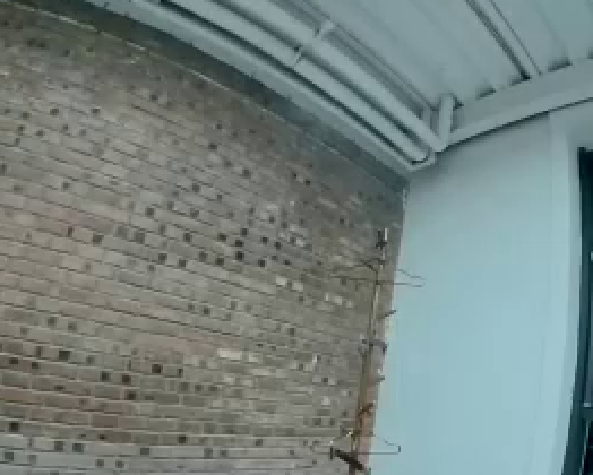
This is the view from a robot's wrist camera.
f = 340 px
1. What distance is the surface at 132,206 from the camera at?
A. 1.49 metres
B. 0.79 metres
A.
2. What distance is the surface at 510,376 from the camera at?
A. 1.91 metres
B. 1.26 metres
B.
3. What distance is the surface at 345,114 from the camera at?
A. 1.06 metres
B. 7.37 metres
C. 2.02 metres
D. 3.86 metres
C.
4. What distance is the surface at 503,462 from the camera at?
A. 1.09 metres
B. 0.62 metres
A.
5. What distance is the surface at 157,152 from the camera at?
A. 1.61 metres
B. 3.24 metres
A.
